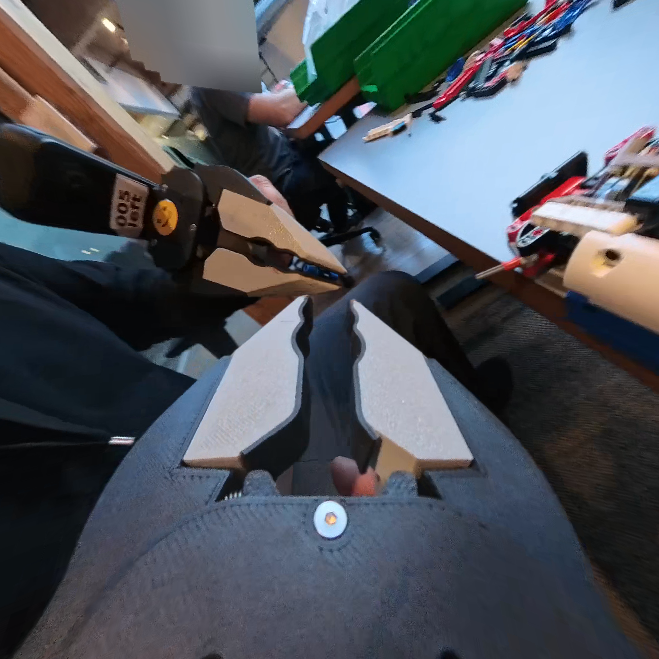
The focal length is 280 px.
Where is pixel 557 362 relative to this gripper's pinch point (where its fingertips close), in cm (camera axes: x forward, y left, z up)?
(58.4, -60.9, -10.3)

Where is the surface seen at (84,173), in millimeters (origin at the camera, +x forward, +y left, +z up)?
(154, 136, 87)

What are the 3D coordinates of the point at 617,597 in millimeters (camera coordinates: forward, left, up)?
(477, -497, -462)

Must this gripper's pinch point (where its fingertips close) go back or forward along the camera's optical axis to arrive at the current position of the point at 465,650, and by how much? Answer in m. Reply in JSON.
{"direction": "back", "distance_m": 0.116}

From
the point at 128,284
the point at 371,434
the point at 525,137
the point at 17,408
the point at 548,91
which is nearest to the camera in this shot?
the point at 371,434

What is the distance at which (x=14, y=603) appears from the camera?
0.506ft

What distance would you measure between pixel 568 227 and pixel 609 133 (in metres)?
0.157

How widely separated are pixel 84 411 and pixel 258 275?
0.623 feet

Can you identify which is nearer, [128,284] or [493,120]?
[493,120]

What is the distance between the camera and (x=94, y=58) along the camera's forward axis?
14.794 feet

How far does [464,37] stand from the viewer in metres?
0.505

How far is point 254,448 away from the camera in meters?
0.065

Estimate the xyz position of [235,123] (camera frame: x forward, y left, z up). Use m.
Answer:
(1.155, 0.391, 0.860)

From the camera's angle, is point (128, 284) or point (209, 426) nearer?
point (209, 426)

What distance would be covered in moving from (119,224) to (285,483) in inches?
10.95

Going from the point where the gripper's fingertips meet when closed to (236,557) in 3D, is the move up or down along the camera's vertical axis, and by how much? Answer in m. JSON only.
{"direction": "down", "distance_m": 0.051}

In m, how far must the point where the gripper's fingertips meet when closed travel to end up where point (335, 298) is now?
1.427

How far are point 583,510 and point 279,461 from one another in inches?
31.20

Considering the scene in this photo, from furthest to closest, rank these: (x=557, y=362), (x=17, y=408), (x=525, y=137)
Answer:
(x=557, y=362), (x=525, y=137), (x=17, y=408)

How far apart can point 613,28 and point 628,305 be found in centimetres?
38.6

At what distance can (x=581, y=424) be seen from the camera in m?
0.639

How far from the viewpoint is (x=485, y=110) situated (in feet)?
1.099

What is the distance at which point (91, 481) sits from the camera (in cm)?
20.2

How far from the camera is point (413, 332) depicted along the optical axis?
432 millimetres

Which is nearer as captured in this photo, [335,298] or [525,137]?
[525,137]

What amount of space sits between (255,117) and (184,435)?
4.430 ft

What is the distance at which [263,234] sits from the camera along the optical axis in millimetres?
176
